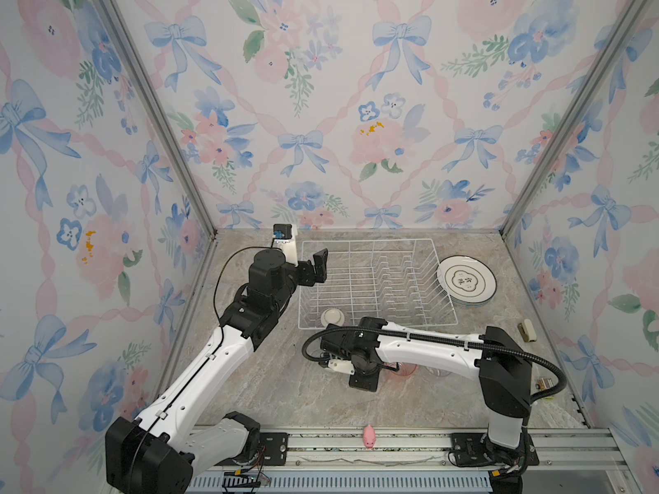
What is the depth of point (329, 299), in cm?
103.4
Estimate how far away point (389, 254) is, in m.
1.162
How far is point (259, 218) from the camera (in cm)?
122.2
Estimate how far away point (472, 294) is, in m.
1.005
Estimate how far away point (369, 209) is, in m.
1.196
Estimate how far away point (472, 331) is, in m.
0.960
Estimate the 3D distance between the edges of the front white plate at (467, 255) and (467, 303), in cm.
18.9
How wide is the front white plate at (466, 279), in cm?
19.4
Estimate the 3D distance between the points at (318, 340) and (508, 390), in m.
0.577
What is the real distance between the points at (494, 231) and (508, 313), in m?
0.397
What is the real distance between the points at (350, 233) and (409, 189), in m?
0.278
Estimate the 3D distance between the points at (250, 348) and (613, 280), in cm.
88.1
